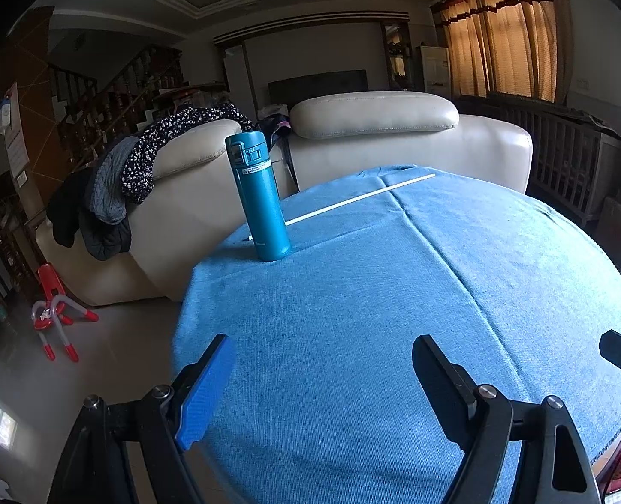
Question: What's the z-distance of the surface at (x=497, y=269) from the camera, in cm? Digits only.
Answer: 34.4

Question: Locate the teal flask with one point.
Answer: (x=260, y=197)

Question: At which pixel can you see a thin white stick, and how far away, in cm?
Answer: (x=360, y=197), 62.7 cm

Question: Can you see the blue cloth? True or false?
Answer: true

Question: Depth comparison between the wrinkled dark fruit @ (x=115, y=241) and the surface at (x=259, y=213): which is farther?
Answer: no wrinkled dark fruit in view

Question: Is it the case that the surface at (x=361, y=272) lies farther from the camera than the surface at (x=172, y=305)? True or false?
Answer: false

